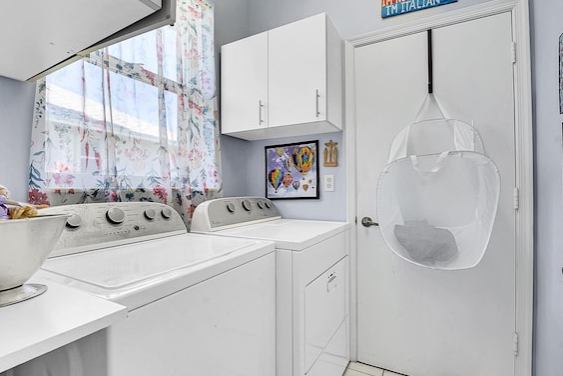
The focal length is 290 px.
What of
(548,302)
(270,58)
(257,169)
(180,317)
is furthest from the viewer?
(257,169)

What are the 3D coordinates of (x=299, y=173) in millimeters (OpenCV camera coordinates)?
(146, -116, 2302)

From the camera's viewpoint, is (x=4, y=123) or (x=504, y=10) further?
(x=504, y=10)

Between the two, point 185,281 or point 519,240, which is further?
point 519,240

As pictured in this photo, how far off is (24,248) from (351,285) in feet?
6.24

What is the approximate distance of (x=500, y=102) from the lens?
5.57ft

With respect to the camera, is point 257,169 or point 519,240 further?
point 257,169

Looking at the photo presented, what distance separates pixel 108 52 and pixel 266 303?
4.84ft

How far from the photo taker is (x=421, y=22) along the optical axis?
1883 mm

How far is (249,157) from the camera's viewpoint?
2551mm

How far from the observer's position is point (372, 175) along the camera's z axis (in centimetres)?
206

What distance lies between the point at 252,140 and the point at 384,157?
3.64 ft

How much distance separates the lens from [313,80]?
1.86 metres

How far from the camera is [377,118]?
2.03 m

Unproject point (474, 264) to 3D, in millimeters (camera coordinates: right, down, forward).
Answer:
(983, 388, 1468)

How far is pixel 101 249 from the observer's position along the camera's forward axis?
1.21m

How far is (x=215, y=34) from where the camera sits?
226 centimetres

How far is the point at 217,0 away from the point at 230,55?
454 millimetres

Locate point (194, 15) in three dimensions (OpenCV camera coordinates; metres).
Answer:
(-0.59, -1.16, 1.96)

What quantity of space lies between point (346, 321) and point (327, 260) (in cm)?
66

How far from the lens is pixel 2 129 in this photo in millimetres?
1174

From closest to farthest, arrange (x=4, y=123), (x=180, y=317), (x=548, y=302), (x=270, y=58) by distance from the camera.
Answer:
(x=180, y=317) < (x=4, y=123) < (x=548, y=302) < (x=270, y=58)

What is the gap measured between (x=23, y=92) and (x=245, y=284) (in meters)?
1.22
